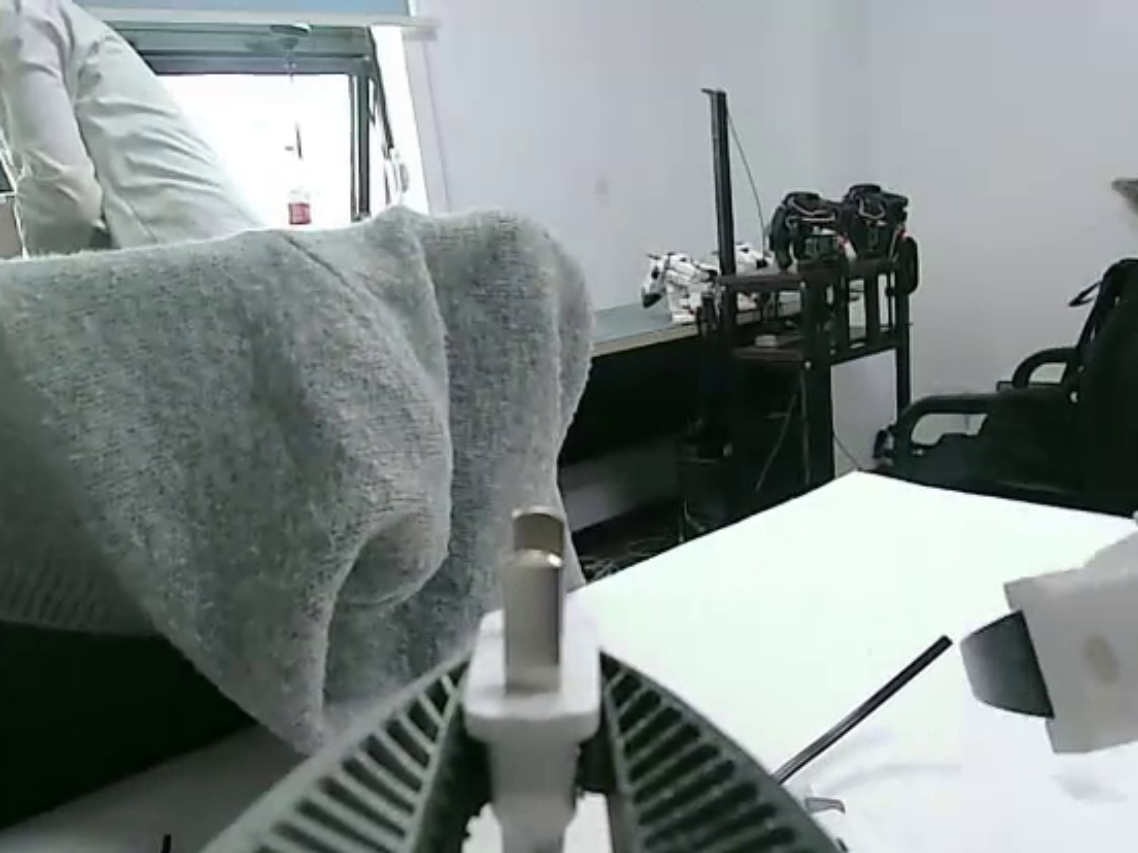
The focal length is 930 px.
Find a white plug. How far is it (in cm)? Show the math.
Location: (532, 678)
Edges: (466, 722), (598, 722)
Size in pixels = 598 - 466 = 132 px
Physical size ≈ 1.6 cm
Depth = focal length · physical size / size in pixels = 930 · 1.6 / 132 = 11.3 cm
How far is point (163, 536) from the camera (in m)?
0.353
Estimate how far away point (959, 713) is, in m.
0.362
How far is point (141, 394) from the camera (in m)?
0.359
